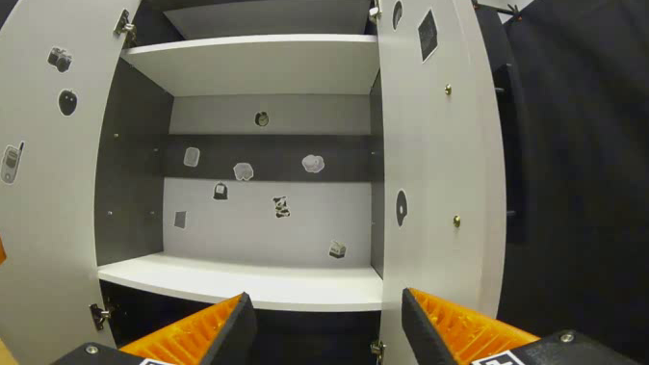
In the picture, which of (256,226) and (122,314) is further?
(256,226)

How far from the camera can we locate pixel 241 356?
0.389ft

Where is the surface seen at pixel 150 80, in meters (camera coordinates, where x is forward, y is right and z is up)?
(0.563, -0.385, 0.244)

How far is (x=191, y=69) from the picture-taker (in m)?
0.535

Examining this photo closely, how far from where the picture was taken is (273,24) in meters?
0.611

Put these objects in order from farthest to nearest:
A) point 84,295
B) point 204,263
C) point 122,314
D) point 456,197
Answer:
point 204,263
point 122,314
point 84,295
point 456,197

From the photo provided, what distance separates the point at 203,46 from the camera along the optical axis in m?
0.436

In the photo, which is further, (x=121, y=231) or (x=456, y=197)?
(x=121, y=231)

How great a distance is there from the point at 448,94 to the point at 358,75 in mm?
457

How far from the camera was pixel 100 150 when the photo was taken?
0.422m

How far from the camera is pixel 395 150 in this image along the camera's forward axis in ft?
1.129

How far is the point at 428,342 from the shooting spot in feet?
0.359

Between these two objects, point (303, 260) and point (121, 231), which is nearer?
point (121, 231)

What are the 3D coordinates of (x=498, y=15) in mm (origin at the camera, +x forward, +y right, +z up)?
(846, 656, 678)

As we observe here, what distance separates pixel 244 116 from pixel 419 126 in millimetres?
559

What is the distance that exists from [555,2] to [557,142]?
0.518 m

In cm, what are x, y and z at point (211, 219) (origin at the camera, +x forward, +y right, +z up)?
(70.4, -27.1, -10.5)

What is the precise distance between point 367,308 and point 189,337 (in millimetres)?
334

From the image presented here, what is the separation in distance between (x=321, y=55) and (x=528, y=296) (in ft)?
3.123

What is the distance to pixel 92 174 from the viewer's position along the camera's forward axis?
40.3 cm

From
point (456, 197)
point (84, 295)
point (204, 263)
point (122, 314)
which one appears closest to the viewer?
point (456, 197)

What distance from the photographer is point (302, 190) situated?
2.351 ft

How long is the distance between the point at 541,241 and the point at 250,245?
83.4cm
